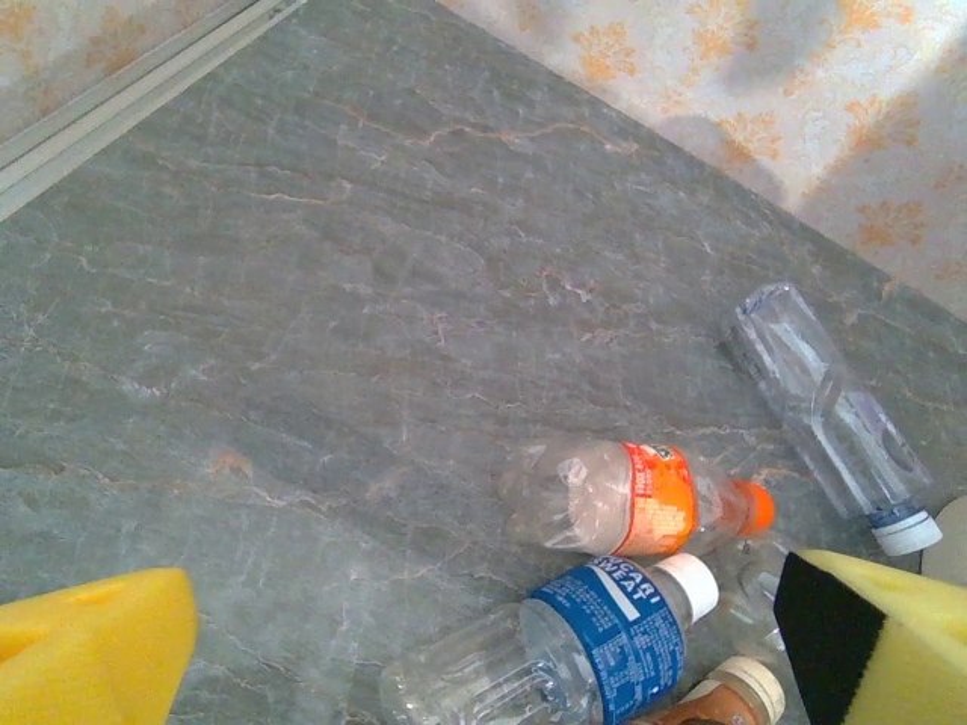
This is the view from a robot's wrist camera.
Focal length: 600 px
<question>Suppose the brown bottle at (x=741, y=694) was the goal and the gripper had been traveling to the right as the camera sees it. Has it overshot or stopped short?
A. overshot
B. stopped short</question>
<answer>B. stopped short</answer>
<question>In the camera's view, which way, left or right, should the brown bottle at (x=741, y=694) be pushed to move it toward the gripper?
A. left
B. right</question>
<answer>A. left</answer>
